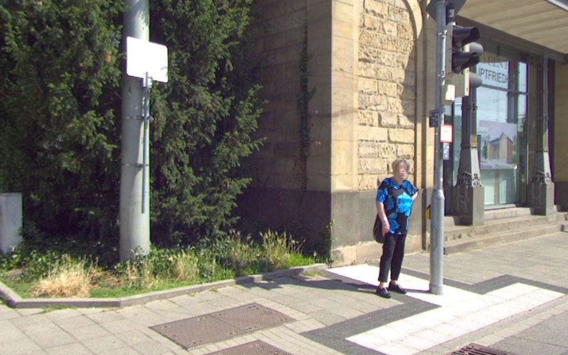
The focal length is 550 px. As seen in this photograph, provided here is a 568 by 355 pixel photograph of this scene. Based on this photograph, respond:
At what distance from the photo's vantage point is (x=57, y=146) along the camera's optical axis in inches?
240

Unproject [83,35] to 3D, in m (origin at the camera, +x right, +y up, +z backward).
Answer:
(-2.23, 1.51, -6.00)

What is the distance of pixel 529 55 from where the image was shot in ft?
41.5

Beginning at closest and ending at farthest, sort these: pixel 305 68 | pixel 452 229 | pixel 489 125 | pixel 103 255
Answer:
pixel 103 255 → pixel 305 68 → pixel 452 229 → pixel 489 125

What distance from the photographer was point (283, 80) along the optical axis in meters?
7.57

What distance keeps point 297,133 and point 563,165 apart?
29.8 feet

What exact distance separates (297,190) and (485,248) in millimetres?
4007

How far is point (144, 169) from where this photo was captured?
25.1 ft

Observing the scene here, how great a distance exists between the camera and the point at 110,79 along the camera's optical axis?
660 cm

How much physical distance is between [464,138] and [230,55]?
510 centimetres

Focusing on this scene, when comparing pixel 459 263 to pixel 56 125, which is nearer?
pixel 56 125

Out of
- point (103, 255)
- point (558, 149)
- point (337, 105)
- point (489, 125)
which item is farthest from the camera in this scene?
point (558, 149)

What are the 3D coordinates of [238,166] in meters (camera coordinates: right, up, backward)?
(-0.70, 0.16, -8.33)

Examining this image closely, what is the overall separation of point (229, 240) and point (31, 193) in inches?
106

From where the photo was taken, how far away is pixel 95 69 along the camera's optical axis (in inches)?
243

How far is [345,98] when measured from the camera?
799 centimetres

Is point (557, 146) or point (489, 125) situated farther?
point (557, 146)

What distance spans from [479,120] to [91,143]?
27.5ft

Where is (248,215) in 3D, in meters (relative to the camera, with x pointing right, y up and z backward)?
(-0.53, -0.55, -8.19)

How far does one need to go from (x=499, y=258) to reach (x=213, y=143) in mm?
4800

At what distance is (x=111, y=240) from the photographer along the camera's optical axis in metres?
6.98

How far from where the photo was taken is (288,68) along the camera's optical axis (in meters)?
7.46

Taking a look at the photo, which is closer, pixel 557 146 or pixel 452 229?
pixel 452 229
